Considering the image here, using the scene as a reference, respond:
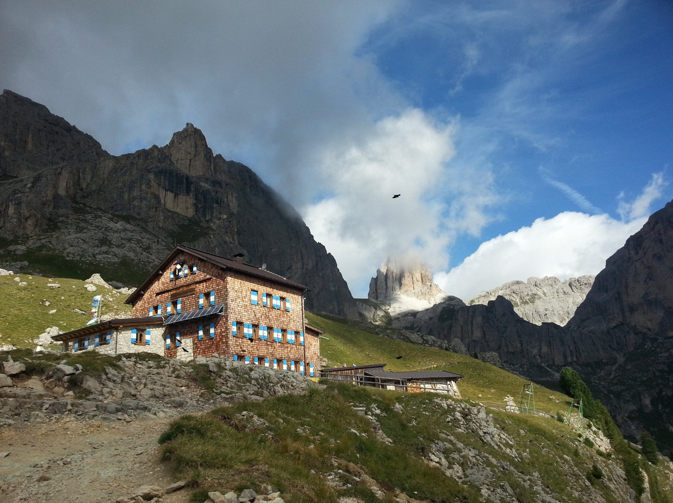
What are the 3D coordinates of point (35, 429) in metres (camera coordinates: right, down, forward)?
(-13.55, 8.04, 22.03)

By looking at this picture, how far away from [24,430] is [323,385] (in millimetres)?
24226

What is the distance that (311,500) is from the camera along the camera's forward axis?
1780 centimetres

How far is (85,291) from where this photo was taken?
78.5m

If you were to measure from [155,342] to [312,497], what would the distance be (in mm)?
33783

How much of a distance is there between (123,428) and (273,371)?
16.0 m

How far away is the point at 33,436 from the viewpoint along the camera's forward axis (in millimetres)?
21344

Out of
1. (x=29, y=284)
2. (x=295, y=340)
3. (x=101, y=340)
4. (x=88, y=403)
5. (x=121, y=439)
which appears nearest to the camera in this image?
(x=121, y=439)

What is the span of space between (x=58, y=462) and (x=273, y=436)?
360 inches

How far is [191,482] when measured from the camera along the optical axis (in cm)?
1677

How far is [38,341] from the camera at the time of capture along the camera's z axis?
53750 mm

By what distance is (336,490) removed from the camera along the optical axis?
1992cm

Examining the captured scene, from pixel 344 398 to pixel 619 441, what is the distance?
5569cm

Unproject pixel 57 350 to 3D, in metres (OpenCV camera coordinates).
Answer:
(-29.15, 10.30, 51.00)

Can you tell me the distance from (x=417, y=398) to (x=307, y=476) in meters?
27.4

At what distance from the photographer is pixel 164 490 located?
16469 mm

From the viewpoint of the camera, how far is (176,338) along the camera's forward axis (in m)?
48.2

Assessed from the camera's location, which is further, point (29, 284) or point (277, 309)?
point (29, 284)

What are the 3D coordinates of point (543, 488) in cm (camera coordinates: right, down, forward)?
(1655, 1900, 3919)

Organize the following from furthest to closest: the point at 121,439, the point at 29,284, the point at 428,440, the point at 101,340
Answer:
the point at 29,284, the point at 101,340, the point at 428,440, the point at 121,439

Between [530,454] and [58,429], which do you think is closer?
[58,429]

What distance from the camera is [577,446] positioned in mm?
52469

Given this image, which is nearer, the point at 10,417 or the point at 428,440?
the point at 10,417
